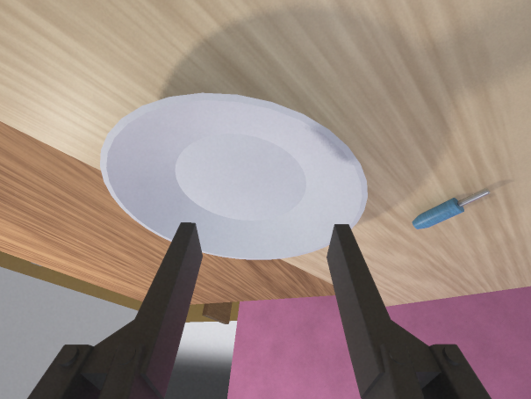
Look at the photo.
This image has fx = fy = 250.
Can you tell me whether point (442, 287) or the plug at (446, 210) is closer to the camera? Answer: the plug at (446, 210)
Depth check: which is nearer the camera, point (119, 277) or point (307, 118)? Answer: point (307, 118)
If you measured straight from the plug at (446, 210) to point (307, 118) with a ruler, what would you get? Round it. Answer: 13 centimeters
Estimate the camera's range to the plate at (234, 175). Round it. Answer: 16 centimeters
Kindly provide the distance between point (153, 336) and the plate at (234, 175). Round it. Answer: 10 centimeters
